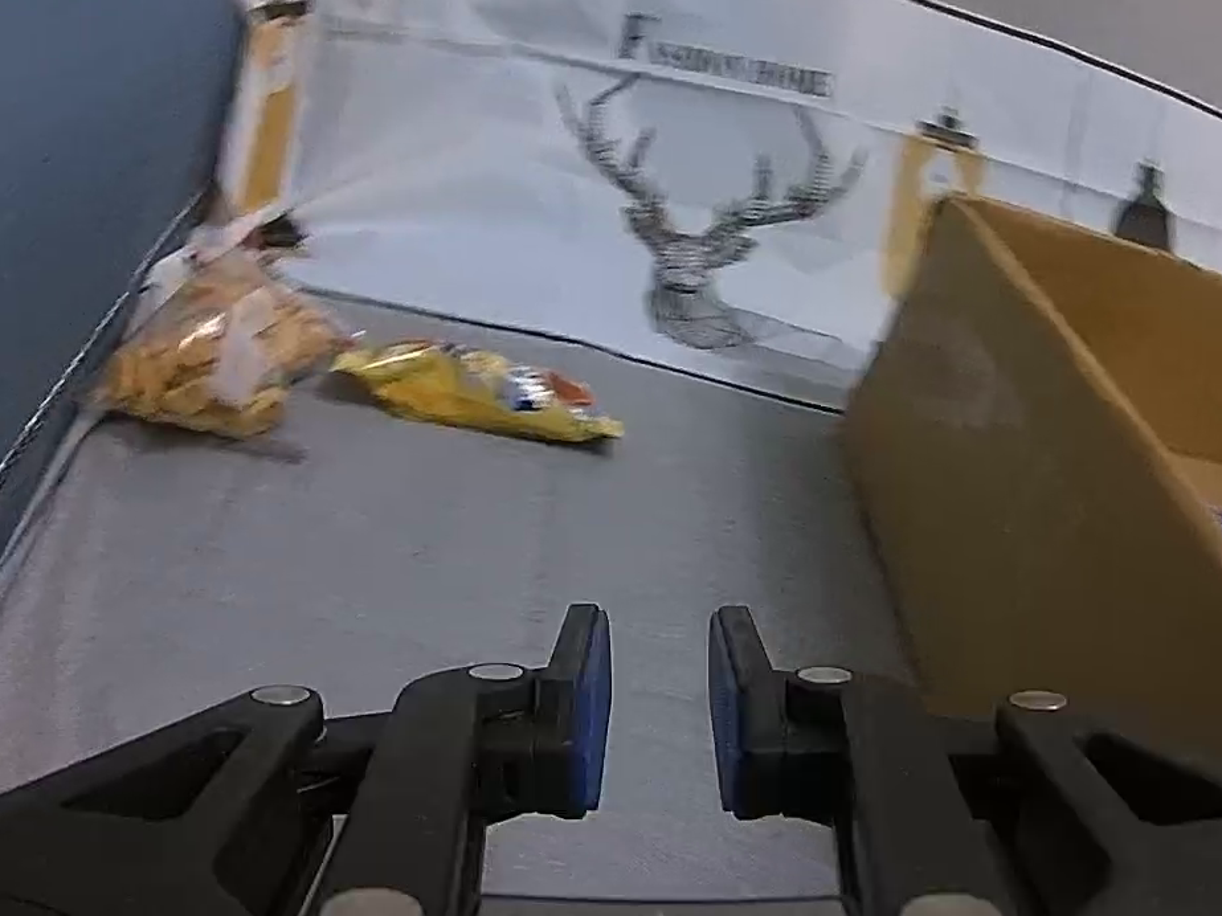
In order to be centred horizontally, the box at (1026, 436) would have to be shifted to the left.
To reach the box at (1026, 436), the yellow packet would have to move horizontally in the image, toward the right.
